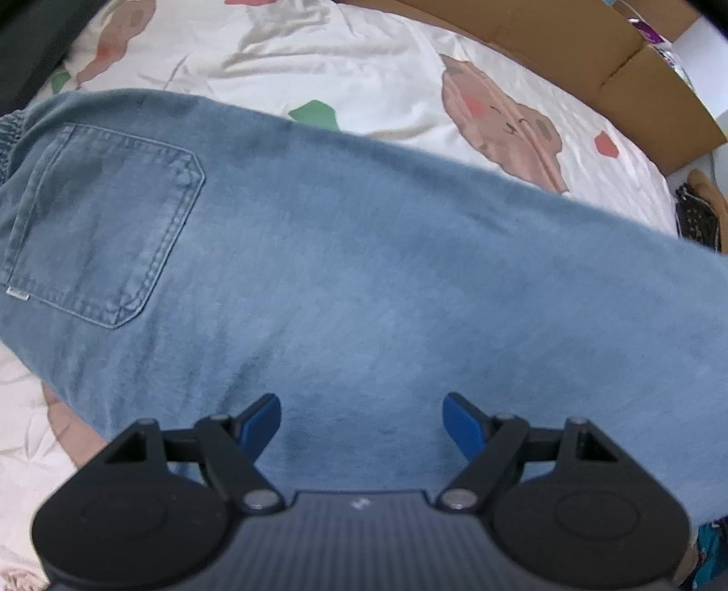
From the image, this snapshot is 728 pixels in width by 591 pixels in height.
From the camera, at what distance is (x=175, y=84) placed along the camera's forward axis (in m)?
0.221

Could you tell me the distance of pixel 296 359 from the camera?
0.645 ft

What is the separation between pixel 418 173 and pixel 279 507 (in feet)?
0.788

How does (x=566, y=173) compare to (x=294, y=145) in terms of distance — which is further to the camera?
(x=566, y=173)

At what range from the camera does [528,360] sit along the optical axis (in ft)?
0.751

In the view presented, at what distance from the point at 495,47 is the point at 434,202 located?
371 millimetres

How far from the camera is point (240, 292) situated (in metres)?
0.196

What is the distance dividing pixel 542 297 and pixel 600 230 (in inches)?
5.25

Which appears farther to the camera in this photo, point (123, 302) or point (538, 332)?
point (538, 332)

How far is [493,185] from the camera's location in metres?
0.248

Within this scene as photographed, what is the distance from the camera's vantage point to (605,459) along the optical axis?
0.069m

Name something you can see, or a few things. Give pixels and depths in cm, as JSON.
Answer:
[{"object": "cream bedsheet", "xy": [377, 82], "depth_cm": 27.7}, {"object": "blue denim jeans", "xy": [346, 255], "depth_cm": 21.7}]

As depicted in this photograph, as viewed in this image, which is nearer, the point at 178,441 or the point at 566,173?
the point at 178,441

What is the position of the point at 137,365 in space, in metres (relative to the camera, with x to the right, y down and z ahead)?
(-0.136, 0.028, 0.168)

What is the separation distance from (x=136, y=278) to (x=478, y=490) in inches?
8.45

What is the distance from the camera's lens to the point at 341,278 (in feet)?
0.701

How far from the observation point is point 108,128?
16.6 centimetres

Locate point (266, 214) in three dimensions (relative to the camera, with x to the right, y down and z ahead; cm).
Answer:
(-6.4, -7.0, 20.9)
